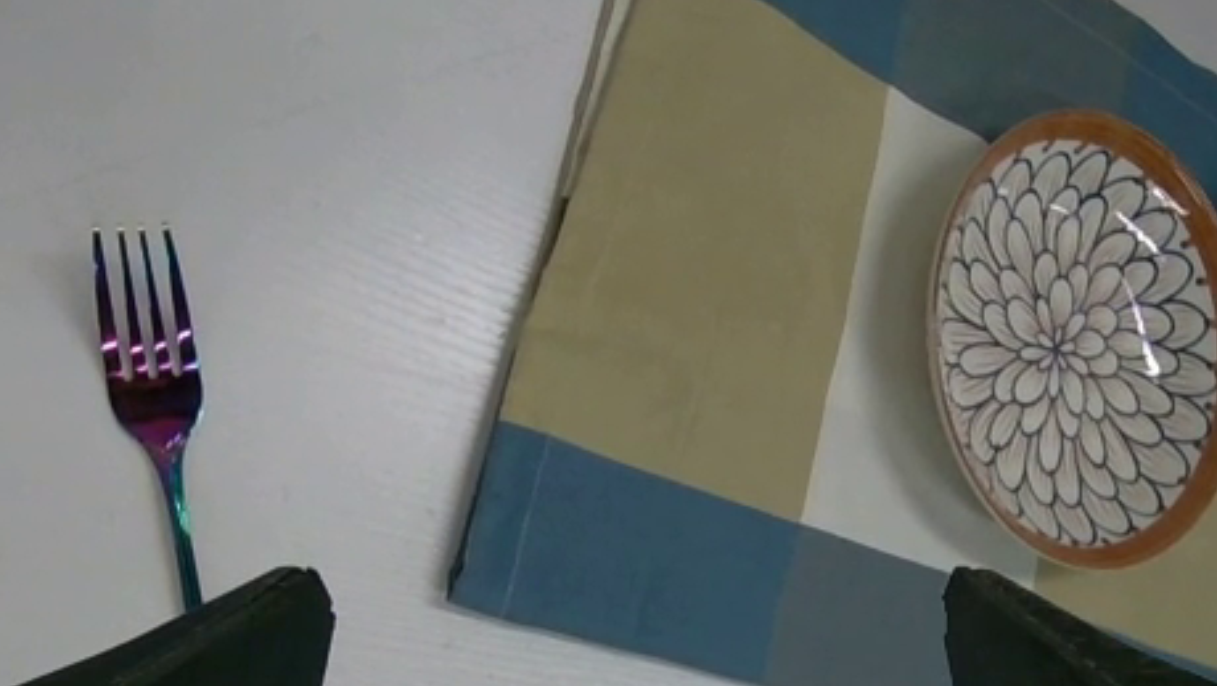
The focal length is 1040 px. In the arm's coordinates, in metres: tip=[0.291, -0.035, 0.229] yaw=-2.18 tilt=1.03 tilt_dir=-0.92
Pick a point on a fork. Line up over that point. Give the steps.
Fork: pixel (152, 390)
Where the gripper would land: (357, 564)
Gap right in the picture ≈ -0.063 m
Gap up in the picture ≈ 0.054 m
Picture right, in the arm's axes = (cos(yaw), sin(yaw)) = (cos(-2.18), sin(-2.18)) = (-0.572, -0.820)
Picture up, in the arm's axes = (-sin(yaw), cos(yaw)) = (0.820, -0.572)
Move = gap right * picture right + gap up * picture up = -0.063 * (-0.572, -0.820) + 0.054 * (0.820, -0.572) = (0.080, 0.021) m
Goal = tip + move = (0.291, -0.035) + (0.080, 0.021) = (0.371, -0.014) m
Length of the move = sqrt(0.080^2 + 0.021^2) = 0.083 m
Lined up before moving (within 0.02 m)? 0.083 >= 0.02, so no
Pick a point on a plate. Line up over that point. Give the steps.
Plate: pixel (1086, 292)
Where the gripper would land: (357, 564)
Gap right in the picture ≈ 0.336 m
Gap up in the picture ≈ 0.125 m
Picture right, in the arm's axes = (cos(yaw), sin(yaw)) = (cos(-2.18), sin(-2.18)) = (-0.572, -0.820)
Picture up, in the arm's axes = (-sin(yaw), cos(yaw)) = (0.820, -0.572)
Move = gap right * picture right + gap up * picture up = 0.336 * (-0.572, -0.820) + 0.125 * (0.820, -0.572) = (-0.090, -0.347) m
Goal = tip + move = (0.291, -0.035) + (-0.090, -0.347) = (0.201, -0.382) m
Length of the move = sqrt((-0.090)^2 + (-0.347)^2) = 0.358 m
Lined up before moving (within 0.02 m)? 0.358 >= 0.02, so no
